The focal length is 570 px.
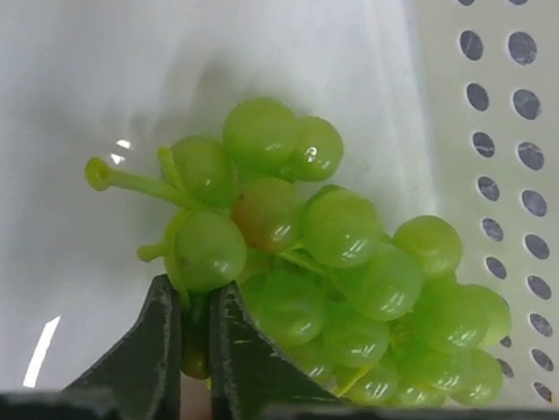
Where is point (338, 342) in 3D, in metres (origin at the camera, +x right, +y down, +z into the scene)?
(0.014, 0.034, 0.146)

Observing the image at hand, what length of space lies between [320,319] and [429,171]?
0.231 feet

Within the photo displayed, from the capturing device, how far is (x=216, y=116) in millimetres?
152

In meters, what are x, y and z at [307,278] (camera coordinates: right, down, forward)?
(0.007, 0.018, 0.149)

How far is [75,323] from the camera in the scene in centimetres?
15.2

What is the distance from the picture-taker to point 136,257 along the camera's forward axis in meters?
0.154

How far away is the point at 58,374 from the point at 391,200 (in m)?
0.115

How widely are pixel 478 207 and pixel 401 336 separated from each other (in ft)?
0.162

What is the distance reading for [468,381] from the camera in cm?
16.1

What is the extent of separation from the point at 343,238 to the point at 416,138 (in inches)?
2.42

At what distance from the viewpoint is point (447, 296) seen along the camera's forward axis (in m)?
0.156

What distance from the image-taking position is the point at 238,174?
0.474ft

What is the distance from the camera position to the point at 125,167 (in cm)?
14.5

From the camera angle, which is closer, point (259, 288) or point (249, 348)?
point (249, 348)

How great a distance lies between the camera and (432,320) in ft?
0.507

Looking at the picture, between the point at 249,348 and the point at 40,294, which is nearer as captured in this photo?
the point at 249,348

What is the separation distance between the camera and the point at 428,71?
0.171m

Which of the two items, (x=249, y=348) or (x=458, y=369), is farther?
(x=458, y=369)

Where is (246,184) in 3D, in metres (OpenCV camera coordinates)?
(-0.009, -0.006, 0.144)

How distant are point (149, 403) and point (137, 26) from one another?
0.313ft

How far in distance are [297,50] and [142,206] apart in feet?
0.196
